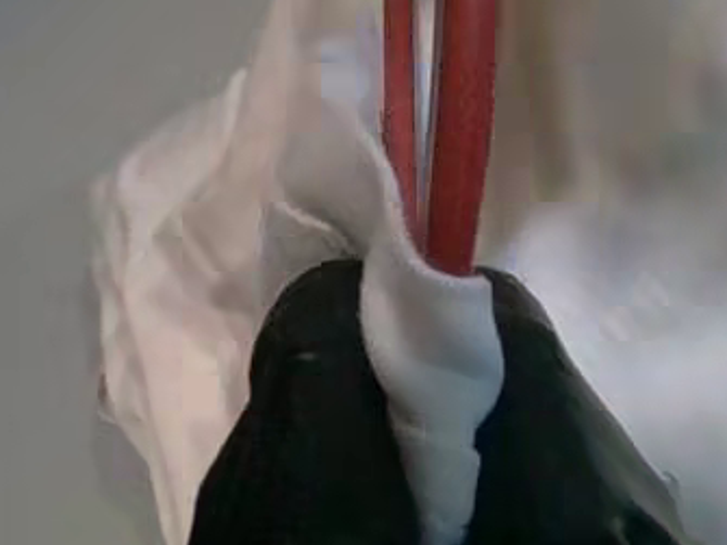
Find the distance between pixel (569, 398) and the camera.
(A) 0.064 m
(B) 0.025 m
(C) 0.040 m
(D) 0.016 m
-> (A) 0.064 m
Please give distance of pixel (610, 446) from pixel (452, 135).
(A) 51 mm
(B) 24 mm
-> (B) 24 mm
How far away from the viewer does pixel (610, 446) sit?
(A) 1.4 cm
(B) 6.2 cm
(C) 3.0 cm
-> (B) 6.2 cm
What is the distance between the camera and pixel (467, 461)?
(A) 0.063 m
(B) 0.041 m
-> (A) 0.063 m
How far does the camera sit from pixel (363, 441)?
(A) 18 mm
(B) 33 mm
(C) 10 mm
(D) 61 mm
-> (D) 61 mm
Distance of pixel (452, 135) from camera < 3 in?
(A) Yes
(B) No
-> (A) Yes
